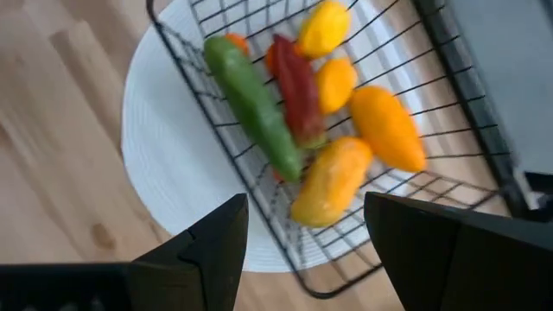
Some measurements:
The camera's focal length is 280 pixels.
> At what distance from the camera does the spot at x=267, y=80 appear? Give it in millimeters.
340 mm.
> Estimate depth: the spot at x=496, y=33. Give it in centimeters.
38.6 cm.
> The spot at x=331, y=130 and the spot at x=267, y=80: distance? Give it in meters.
0.100 m.
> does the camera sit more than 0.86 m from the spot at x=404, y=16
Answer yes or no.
No.
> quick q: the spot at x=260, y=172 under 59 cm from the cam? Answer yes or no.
Yes.
